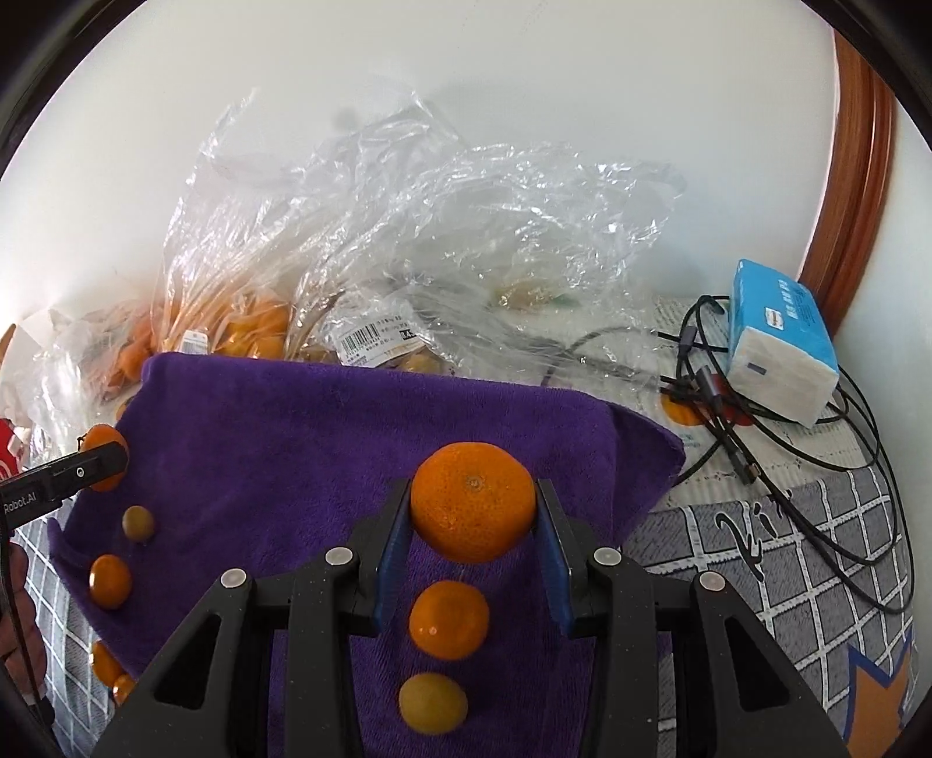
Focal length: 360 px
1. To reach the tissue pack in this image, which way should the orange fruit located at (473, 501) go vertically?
up
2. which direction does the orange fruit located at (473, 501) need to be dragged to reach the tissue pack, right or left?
right
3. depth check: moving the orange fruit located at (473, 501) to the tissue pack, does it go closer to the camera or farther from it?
farther
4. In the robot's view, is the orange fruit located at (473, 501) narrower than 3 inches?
yes
